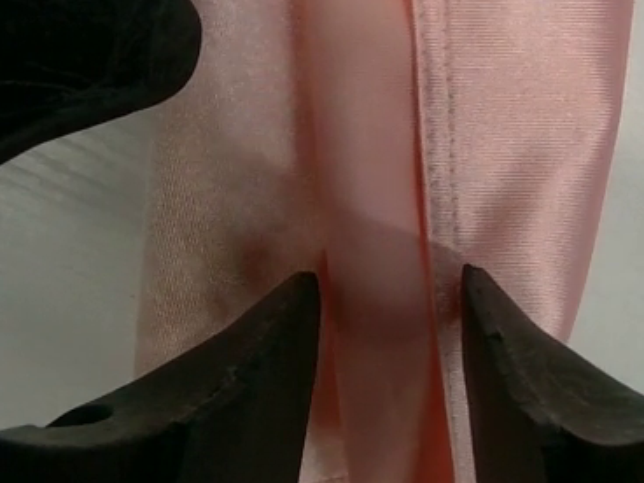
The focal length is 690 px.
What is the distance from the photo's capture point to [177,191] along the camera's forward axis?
0.525 feet

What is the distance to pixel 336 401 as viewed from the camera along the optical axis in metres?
0.171

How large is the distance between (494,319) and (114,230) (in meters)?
0.094

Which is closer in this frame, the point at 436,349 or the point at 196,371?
the point at 196,371

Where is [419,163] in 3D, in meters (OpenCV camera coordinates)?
(0.022, -0.017, 0.152)

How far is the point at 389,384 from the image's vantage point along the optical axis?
16.3 centimetres

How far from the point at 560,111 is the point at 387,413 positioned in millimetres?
82

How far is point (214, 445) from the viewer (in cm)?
7.6

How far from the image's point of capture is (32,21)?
0.078 meters

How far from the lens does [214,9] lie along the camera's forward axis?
0.144 metres

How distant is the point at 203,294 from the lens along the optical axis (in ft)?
0.546

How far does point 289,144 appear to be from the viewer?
0.513 feet

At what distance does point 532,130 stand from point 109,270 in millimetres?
103

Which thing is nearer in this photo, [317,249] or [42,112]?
[42,112]

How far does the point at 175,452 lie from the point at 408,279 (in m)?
0.098

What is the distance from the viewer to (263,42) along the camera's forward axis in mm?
148

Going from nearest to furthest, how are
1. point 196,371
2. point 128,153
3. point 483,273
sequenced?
1. point 196,371
2. point 483,273
3. point 128,153

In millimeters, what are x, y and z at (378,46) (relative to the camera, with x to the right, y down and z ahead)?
(12, -42, 145)

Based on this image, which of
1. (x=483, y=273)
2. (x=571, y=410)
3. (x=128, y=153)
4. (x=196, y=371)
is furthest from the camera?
(x=128, y=153)

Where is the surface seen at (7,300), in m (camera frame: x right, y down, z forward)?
(-0.070, 0.013, 0.167)

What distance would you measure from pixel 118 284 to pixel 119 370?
23 mm

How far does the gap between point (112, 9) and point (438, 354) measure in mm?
107

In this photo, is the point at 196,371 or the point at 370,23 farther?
the point at 370,23
